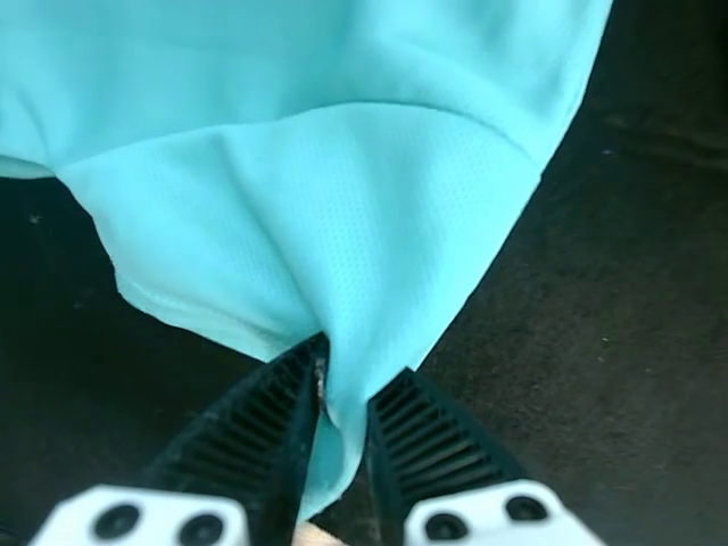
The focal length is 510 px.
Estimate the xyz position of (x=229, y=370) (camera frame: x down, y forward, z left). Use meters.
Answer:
(0.039, 0.208, 0.059)

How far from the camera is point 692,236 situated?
0.616 ft

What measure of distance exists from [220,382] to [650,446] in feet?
0.60

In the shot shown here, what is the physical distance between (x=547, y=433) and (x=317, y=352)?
139mm

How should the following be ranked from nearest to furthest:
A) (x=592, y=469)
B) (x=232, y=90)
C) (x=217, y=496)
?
(x=217, y=496) < (x=232, y=90) < (x=592, y=469)

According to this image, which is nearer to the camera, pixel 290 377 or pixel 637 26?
pixel 290 377

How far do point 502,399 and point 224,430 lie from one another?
145mm

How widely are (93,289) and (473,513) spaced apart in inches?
6.88

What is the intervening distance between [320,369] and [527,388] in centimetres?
12.1

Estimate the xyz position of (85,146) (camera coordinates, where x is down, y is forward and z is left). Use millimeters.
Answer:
(-40, 162, 91)

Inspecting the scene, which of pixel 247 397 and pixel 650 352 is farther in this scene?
pixel 650 352

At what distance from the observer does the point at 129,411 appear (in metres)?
0.21

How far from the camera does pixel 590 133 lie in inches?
6.92

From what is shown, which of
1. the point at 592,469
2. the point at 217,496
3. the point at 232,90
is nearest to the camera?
the point at 217,496

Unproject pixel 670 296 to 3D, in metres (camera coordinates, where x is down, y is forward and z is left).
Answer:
(0.009, 0.196, -0.112)

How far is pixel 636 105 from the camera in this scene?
173 millimetres

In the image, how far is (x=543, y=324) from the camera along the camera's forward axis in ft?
0.66

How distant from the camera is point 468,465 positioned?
89 millimetres

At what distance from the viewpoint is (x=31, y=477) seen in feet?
0.74

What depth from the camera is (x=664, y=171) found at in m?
0.18

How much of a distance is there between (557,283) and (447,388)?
61 millimetres

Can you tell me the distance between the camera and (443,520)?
7.5 cm

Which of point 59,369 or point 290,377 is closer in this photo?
point 290,377
